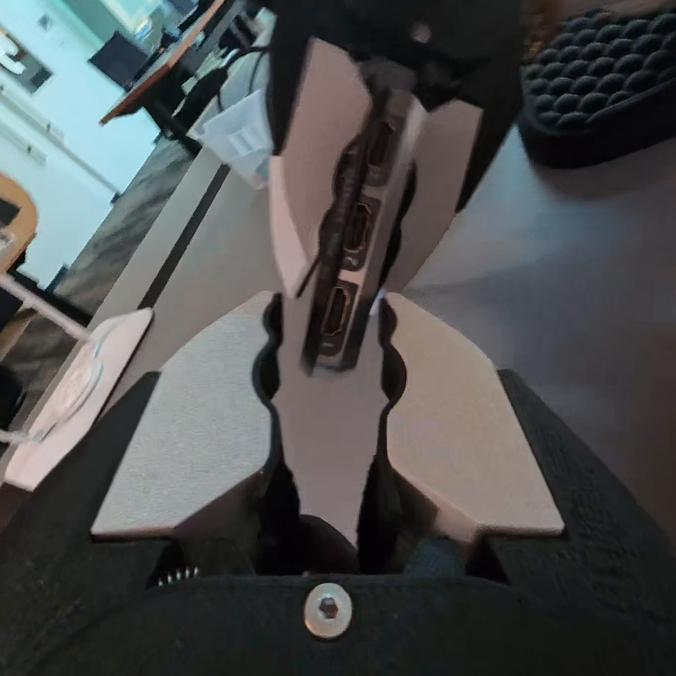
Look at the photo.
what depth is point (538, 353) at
Roughly 202mm.
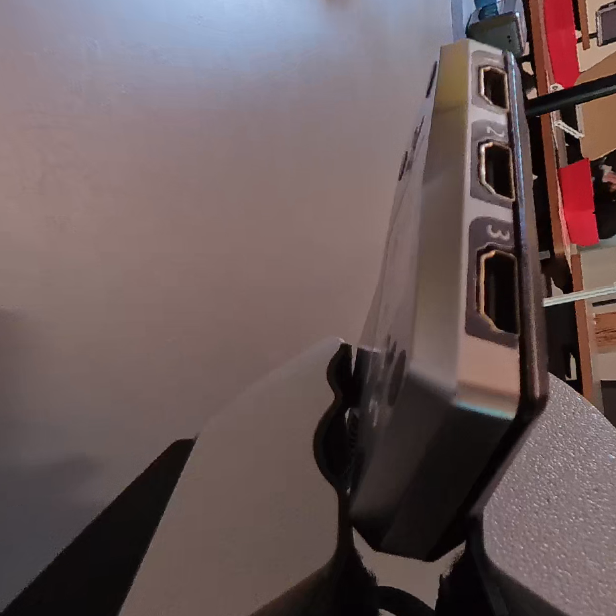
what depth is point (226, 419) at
Roughly 101mm.
